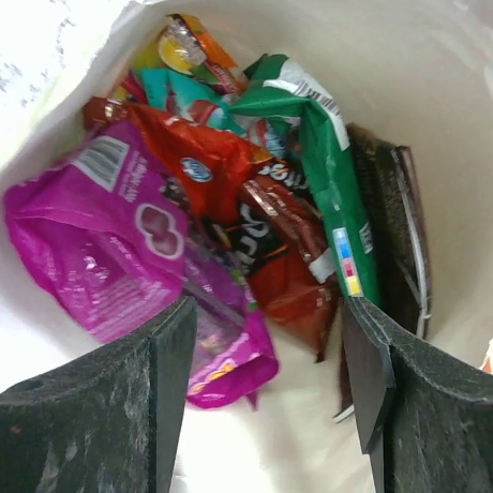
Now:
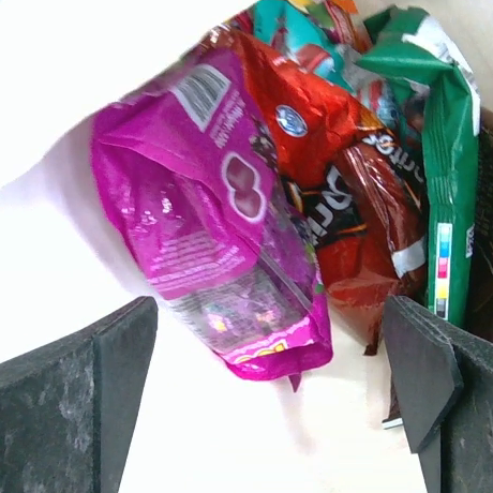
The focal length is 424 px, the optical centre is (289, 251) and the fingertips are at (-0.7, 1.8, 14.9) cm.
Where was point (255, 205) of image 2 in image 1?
[173, 244]
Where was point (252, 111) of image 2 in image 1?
[157, 167]
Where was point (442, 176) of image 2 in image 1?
[324, 189]
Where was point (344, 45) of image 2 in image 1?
[230, 94]
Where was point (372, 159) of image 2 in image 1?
[270, 186]
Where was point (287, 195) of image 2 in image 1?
[211, 234]
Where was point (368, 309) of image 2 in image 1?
[305, 319]
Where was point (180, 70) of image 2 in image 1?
[79, 145]
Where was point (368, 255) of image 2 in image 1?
[293, 271]
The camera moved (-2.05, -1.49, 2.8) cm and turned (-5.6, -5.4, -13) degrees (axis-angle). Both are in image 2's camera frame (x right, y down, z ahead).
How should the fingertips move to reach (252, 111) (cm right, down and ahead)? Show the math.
In image 1: (157, 167)
Lens distortion: small
Corrected for the turn = (157, 167) rotated by (5.6, 5.4, 13) degrees = (223, 102)
Parallax in x = 223 - 252 = -29 px
Pixels from centre = 223 - 289 = -66 px
Depth = (focal length * move right - pixels from centre * move ahead) / parallax = (424 * (-2.05) - (-66) * 2.8) / (-29) = (-869.2 - (-184.8)) / (-29) = -684.4 / (-29) = 23.6 cm
Right of the camera = (x - centre x) * depth / focal length = (252 - 289) * 23.6 / 424 = -2.1 cm
Down from the camera = (y - centre y) * depth / focal length = (111 - 251) * 23.6 / 424 = -7.8 cm
Offset = (right, down, depth) - fingertips = (-2.1, -7.8, 23.6) - (-0.7, 1.8, 14.9) = (-1.4, -9.6, 8.7) cm
Between the fingers? no
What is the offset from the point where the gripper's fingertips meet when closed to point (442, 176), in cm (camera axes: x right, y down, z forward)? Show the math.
In image 1: (324, 189)
Lens distortion: small
Corrected for the turn = (324, 189) rotated by (5.6, 5.4, 13) degrees = (384, 160)
Parallax in x = 384 - 442 = -58 px
Pixels from centre = 384 - 289 = 95 px
Depth = (focal length * move right - pixels from centre * move ahead) / parallax = (424 * (-2.05) - 95 * 2.8) / (-58) = (-869.2 - 266) / (-58) = -1135.2 / (-58) = 19.6 cm
Right of the camera = (x - centre x) * depth / focal length = (442 - 289) * 19.6 / 424 = 7.1 cm
Down from the camera = (y - centre y) * depth / focal length = (176 - 251) * 19.6 / 424 = -3.5 cm
Offset = (right, down, depth) - fingertips = (7.1, -3.5, 19.6) - (-0.7, 1.8, 14.9) = (7.8, -5.3, 4.7) cm
Between the fingers? no
